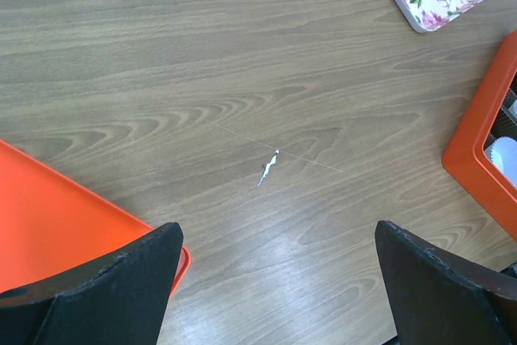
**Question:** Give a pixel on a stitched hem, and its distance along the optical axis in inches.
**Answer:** Not in frame.

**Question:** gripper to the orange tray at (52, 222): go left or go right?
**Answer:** Left.

